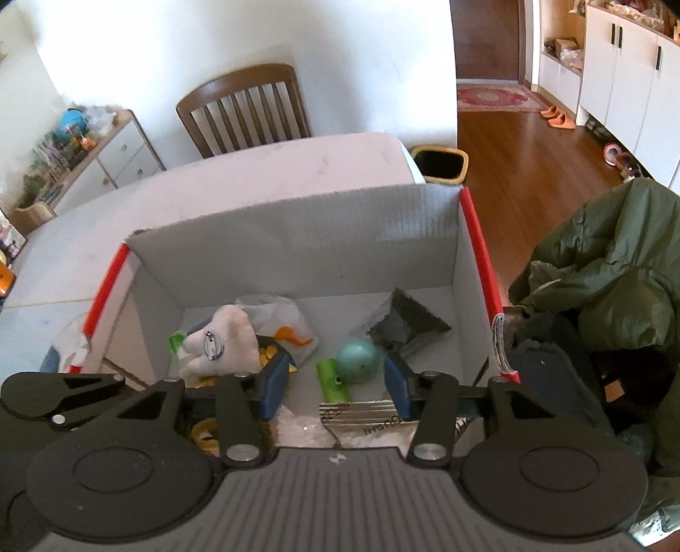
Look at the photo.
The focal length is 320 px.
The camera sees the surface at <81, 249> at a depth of 18.7 in.
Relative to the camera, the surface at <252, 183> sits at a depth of 16.9 in.
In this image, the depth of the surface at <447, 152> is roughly 43.9 in.
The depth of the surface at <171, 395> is 3.0 in.
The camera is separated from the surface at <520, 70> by 77.4 in.
